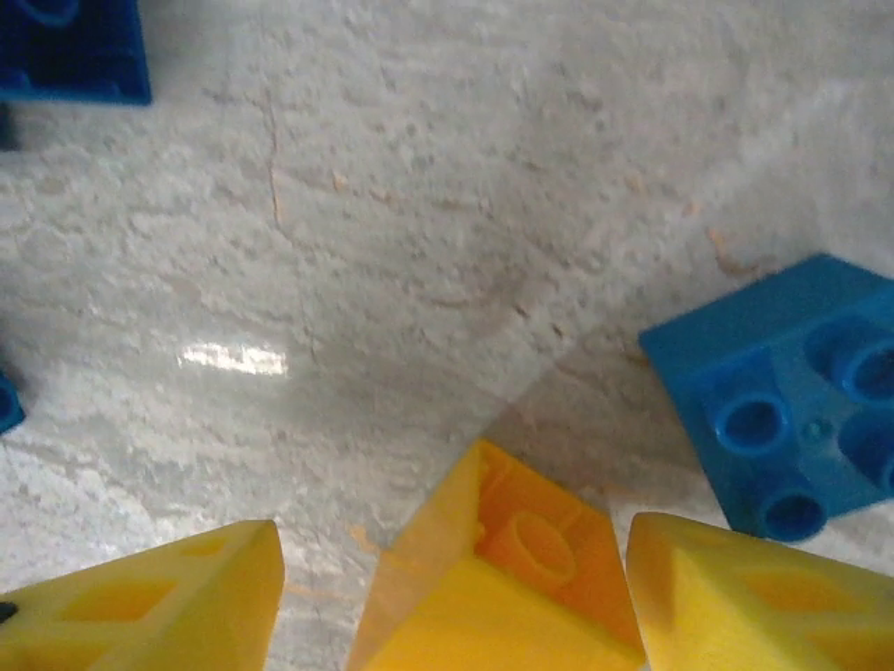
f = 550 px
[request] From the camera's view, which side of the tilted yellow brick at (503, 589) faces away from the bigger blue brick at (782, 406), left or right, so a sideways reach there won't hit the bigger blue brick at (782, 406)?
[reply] Left
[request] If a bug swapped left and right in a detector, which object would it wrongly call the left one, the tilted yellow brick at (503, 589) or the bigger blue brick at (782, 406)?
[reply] The bigger blue brick
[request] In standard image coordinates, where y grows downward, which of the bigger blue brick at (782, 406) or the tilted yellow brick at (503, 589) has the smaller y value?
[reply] The bigger blue brick
